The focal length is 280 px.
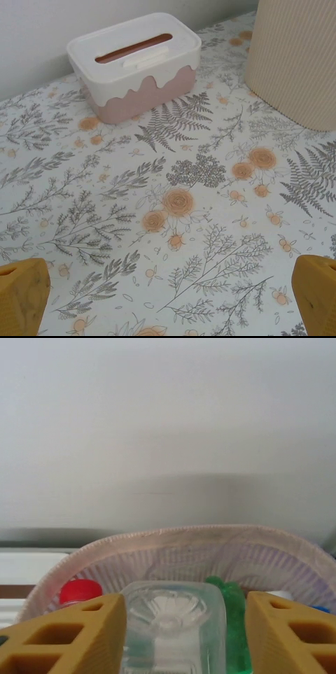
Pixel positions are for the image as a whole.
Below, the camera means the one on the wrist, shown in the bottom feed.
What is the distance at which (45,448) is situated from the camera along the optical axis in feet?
1.29

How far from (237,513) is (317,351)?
0.30 meters

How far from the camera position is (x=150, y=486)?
45.4 centimetres

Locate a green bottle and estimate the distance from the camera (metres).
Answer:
(234, 618), 0.223 metres

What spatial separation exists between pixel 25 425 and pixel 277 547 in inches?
13.26

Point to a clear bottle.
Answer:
[173,614]

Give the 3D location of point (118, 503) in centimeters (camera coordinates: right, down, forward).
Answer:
(-8.6, -0.6, 49.0)

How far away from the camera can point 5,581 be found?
434mm

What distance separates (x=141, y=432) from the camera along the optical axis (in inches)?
14.42

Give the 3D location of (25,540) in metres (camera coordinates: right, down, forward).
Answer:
(-0.301, 0.074, 0.600)

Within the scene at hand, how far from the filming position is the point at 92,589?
0.22 metres

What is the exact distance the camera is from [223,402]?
0.33m

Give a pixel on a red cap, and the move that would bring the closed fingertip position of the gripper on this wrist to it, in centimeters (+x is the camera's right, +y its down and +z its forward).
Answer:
(79, 591), offset (-7.3, 3.1, 12.0)

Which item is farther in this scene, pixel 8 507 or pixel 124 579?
pixel 8 507

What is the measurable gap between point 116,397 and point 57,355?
0.234 feet

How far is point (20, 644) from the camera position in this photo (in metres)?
0.06

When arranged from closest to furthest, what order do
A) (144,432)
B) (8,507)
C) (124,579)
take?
1. (124,579)
2. (144,432)
3. (8,507)

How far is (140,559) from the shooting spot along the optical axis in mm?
256

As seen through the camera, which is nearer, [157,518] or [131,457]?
[131,457]

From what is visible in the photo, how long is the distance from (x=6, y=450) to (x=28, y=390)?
0.372 ft
